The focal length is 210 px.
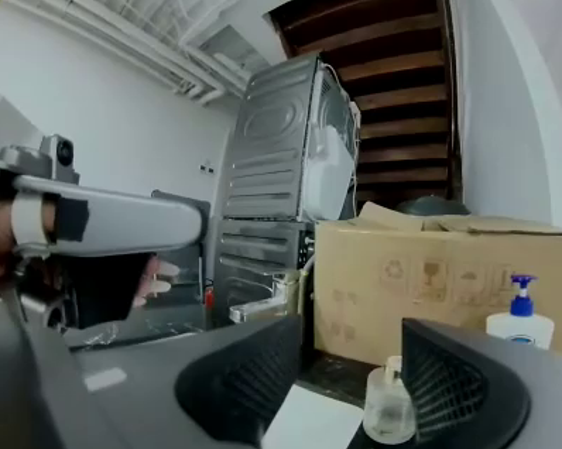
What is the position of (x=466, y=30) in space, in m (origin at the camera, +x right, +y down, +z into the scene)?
(1.115, -1.342, 0.732)

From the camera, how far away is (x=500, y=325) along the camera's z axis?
0.161 meters

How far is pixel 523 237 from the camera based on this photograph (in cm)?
17.2

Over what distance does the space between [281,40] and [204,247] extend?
2148mm

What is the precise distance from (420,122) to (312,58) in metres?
1.203

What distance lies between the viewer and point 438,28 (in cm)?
82.9

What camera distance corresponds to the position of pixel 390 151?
5.977ft

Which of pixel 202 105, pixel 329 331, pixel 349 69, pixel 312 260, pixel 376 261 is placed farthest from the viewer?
pixel 202 105

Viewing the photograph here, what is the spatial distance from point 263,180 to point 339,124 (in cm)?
48.7

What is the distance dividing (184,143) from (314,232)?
2206 millimetres

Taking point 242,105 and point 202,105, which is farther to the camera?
point 202,105

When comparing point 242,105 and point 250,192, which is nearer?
point 250,192

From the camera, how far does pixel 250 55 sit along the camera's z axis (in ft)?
6.401

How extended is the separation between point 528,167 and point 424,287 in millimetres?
584

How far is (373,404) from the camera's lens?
182mm

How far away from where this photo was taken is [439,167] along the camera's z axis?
5.523 ft

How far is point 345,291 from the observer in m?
0.379

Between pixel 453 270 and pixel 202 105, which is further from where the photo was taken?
pixel 202 105

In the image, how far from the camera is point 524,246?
0.171 meters

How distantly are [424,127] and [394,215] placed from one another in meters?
1.252

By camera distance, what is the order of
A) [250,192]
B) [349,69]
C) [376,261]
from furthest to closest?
[349,69], [250,192], [376,261]

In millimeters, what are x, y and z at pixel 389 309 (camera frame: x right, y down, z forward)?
(177, 152, 319)

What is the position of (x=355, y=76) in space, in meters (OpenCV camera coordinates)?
(0.520, -1.187, 1.410)
